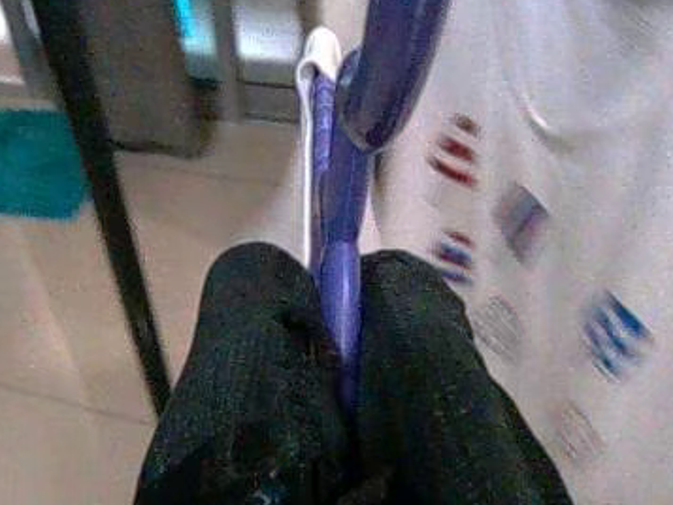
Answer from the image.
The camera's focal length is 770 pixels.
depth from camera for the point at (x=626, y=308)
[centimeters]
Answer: 36.4 centimeters
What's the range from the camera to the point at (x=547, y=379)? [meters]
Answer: 0.439 meters
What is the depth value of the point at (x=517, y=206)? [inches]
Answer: 16.3 inches
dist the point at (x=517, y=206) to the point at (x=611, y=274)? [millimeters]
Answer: 68 millimeters
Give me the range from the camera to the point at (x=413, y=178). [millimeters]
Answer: 473 millimeters
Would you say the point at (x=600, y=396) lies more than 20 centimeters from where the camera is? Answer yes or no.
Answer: yes
